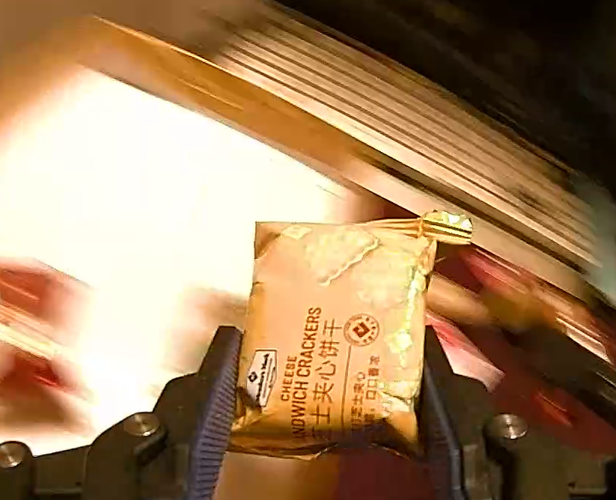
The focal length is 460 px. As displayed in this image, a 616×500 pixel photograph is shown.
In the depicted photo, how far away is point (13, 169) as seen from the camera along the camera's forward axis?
0.772 ft

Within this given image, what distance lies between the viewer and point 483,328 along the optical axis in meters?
0.318

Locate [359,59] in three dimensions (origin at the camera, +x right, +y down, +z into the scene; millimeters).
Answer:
(51, -188, 427)

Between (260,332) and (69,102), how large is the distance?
0.266m

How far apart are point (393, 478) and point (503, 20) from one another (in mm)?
412

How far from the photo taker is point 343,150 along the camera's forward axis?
340 millimetres

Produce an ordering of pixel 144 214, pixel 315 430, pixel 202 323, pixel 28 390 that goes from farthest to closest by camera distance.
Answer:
pixel 144 214 → pixel 202 323 → pixel 28 390 → pixel 315 430

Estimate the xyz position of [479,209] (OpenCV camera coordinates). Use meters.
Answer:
(0.157, -0.036, 0.402)

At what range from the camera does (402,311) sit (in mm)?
116

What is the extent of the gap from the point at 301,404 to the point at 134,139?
0.246m

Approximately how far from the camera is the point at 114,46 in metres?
0.307

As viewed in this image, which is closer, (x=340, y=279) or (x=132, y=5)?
(x=340, y=279)

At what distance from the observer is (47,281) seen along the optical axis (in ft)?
0.679

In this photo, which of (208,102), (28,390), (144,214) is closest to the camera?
(28,390)

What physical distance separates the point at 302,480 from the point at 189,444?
0.148 meters

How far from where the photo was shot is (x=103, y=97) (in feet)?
1.009

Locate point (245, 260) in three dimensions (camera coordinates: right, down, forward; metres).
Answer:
(-0.037, 0.006, 0.273)

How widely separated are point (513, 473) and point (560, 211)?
1.488 feet

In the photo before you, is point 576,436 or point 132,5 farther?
point 132,5

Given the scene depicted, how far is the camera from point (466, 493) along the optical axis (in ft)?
0.212

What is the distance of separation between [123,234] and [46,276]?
0.172ft

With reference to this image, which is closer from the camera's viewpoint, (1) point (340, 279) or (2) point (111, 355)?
(1) point (340, 279)

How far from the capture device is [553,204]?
17.48 inches
